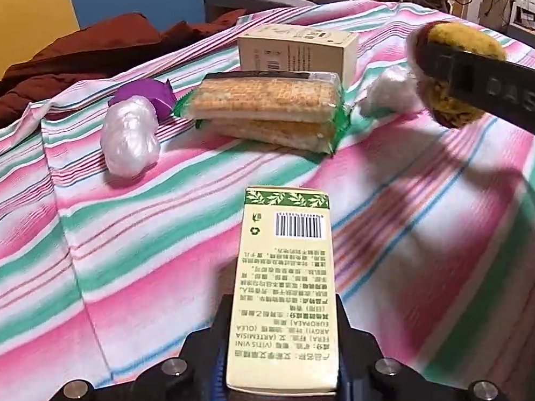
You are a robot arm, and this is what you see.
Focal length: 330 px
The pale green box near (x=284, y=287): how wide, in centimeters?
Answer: 2.9 cm
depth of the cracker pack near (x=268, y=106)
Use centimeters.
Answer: 19.5 cm
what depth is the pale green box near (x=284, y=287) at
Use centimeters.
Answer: 9.5 cm
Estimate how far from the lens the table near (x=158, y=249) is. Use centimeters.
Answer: 15.8 cm
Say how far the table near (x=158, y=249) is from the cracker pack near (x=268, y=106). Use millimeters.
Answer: 106 mm
